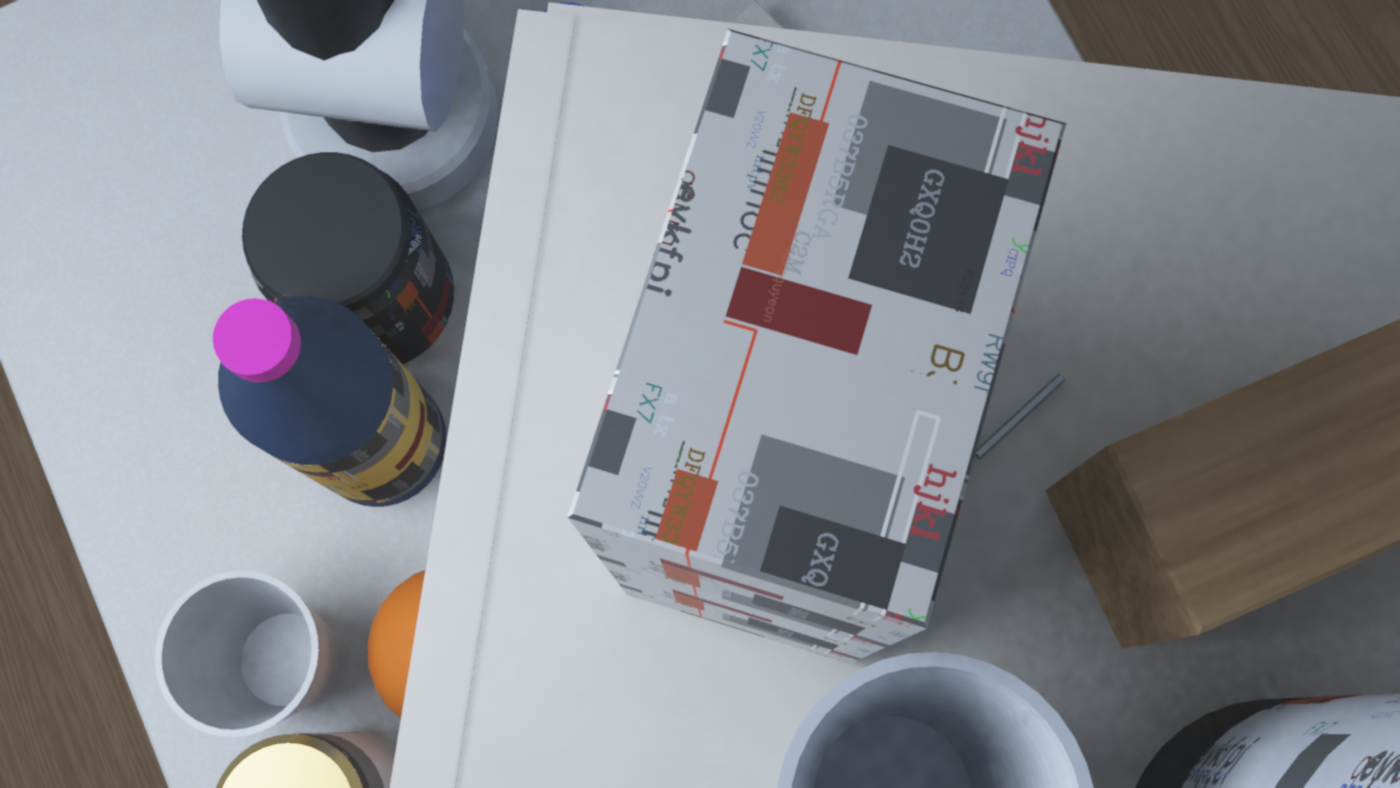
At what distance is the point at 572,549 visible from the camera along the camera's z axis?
0.422 meters

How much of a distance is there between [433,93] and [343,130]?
0.078 m

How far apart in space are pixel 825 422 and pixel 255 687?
576mm

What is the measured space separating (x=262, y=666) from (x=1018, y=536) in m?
0.472

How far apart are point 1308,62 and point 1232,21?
9.6 cm

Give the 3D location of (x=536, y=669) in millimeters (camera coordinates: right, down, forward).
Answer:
(-45, 75, 415)

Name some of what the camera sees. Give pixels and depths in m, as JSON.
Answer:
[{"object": "box", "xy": [815, 350], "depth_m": 0.264}]

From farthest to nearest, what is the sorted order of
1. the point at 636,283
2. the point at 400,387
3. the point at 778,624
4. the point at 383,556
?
1. the point at 383,556
2. the point at 400,387
3. the point at 636,283
4. the point at 778,624

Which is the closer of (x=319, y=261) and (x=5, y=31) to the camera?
(x=319, y=261)

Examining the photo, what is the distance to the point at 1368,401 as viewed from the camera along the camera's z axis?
0.355m

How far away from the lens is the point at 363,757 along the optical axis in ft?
2.204

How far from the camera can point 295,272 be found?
0.691 meters

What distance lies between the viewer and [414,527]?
0.782 metres

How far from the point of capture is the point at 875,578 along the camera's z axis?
0.255 m

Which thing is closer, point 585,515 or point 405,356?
point 585,515

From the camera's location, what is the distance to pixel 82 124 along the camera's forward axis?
2.729 feet

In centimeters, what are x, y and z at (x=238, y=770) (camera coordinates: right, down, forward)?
(-19.4, 15.8, 63.9)

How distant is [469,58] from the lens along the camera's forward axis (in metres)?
0.799
